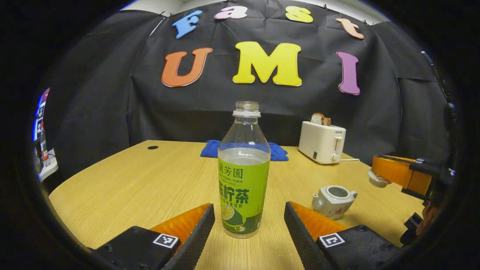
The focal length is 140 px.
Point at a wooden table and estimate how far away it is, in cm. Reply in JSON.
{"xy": [142, 185], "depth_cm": 24.8}
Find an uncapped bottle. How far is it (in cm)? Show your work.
Pixel: (243, 180)
Opposite edges: (218, 170), (268, 170)
Span in the image = 268 - 218 = 50 px
Real span ≈ 5.1 cm
Distance from the camera = focal length * real span / span in the image = 140 * 5.1 / 50 = 14.3 cm
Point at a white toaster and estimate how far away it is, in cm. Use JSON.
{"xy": [321, 141], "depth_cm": 44.2}
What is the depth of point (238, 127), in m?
0.14
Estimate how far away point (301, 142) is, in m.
0.58
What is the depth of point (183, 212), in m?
0.20
